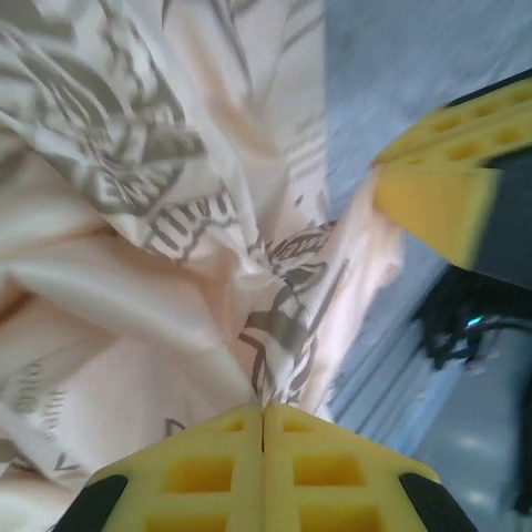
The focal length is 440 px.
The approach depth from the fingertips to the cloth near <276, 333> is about 26 mm.
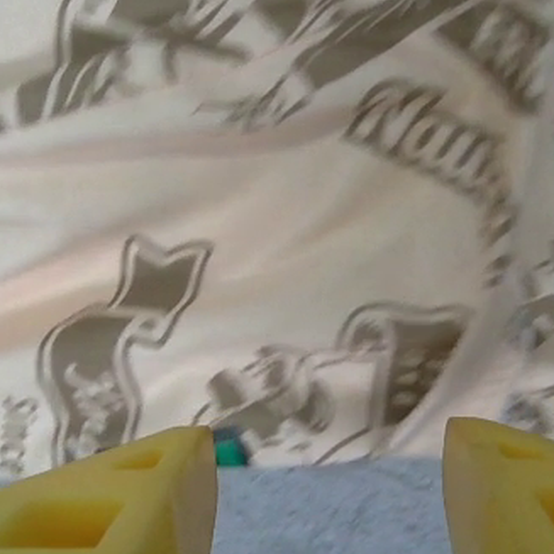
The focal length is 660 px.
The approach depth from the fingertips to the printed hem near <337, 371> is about 43 mm.
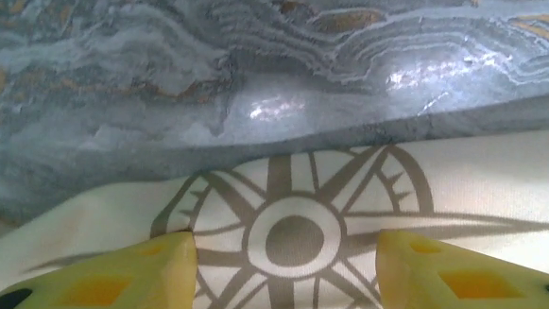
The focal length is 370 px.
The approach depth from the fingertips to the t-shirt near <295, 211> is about 5 mm.
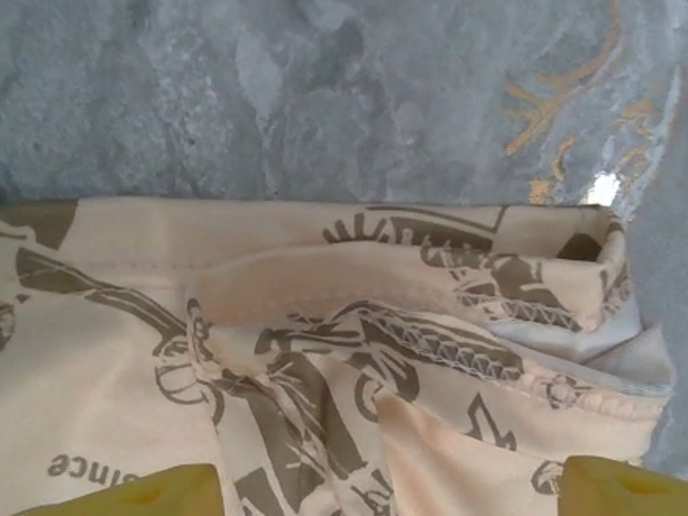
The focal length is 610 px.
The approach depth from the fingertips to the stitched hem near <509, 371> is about 36 mm.
